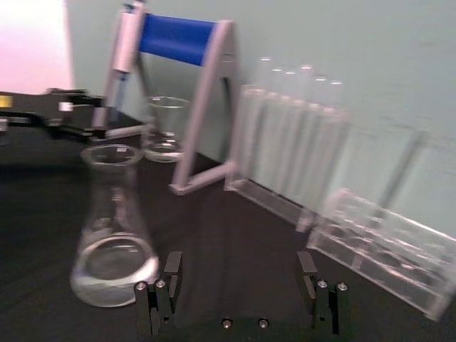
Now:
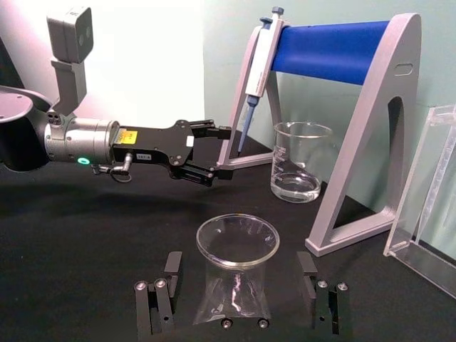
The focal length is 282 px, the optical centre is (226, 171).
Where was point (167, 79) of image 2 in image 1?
[24, 49]
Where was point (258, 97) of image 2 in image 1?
[126, 73]
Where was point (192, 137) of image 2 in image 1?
[65, 104]
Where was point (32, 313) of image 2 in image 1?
out of view
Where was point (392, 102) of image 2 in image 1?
[224, 81]
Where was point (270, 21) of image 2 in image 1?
[132, 7]
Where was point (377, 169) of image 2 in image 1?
[223, 132]
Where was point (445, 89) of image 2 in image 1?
[257, 74]
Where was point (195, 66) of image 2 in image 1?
[58, 38]
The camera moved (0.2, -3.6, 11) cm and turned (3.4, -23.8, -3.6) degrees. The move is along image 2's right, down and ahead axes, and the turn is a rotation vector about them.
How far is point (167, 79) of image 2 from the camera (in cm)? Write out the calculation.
Same point in image 1: (24, 49)
Lens distortion: small
With the camera's turn undone = (24, 49) rotated by (-3.4, 23.8, 3.6) degrees = (175, 80)
Parallax in x = 175 − 167 = 8 px, too small to triangulate
Estimated depth ≈ 100.5 cm
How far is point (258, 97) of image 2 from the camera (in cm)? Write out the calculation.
Same point in image 1: (126, 73)
Lens distortion: small
With the camera's turn undone = (126, 73) rotated by (-3.4, 23.8, 3.6) degrees = (253, 94)
Parallax in x = 253 − 258 = -5 px, too small to triangulate
Estimated depth ≈ 47.1 cm
